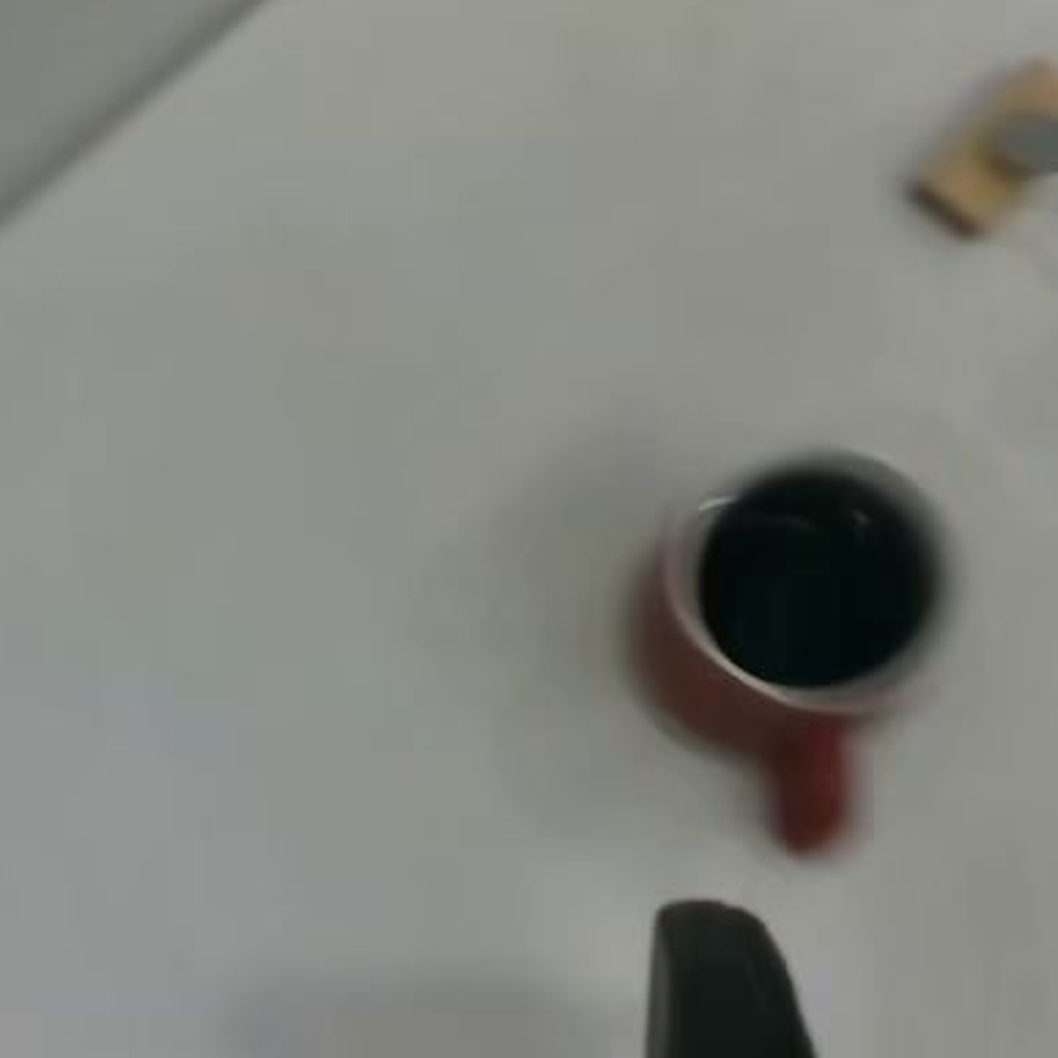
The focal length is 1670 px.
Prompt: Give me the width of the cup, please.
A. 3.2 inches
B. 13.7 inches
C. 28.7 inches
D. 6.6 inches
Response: A

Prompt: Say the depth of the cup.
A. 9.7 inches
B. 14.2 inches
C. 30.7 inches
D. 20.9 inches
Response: D

